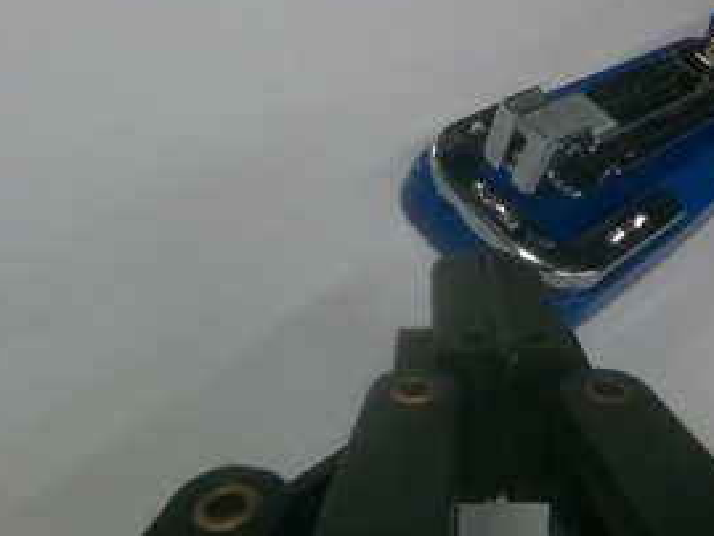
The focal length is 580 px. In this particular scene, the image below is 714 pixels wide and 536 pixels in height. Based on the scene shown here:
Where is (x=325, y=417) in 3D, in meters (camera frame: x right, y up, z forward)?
(-0.006, -0.030, 0.115)

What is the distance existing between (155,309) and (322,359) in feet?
0.121

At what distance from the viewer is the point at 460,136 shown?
138mm

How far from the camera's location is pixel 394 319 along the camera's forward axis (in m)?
0.129

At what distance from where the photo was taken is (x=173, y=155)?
0.495 ft

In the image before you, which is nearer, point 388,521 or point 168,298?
point 388,521

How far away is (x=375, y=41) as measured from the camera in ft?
0.605

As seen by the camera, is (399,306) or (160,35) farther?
(160,35)

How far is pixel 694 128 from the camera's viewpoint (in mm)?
138

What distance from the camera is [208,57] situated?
173mm

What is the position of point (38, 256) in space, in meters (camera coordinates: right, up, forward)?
(-0.068, 0.003, 0.132)

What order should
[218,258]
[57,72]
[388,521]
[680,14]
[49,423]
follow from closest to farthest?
[388,521]
[49,423]
[218,258]
[57,72]
[680,14]

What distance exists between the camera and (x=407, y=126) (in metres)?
0.163

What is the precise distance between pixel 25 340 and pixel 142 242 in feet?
0.098

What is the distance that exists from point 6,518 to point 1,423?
0.056 feet

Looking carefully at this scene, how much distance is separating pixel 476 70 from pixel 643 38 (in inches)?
2.84

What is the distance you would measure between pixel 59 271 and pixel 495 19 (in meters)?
0.157

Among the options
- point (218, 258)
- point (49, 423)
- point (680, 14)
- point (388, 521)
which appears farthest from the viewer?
point (680, 14)

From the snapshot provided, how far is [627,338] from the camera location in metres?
0.129

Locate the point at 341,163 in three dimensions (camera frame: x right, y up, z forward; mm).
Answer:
(-4, 28, 154)

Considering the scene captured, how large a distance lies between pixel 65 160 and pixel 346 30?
0.092 meters

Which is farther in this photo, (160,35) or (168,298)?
(160,35)

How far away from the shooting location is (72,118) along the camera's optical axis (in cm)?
15.5
